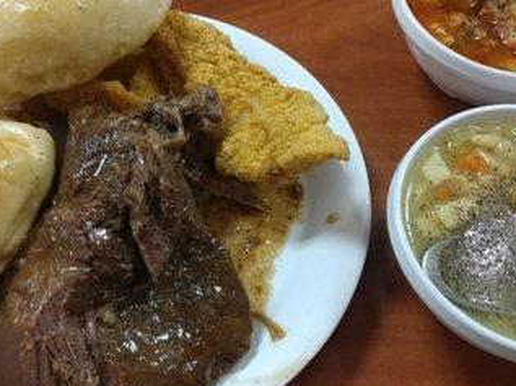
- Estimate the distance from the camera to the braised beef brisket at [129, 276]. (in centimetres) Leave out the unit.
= 53.5
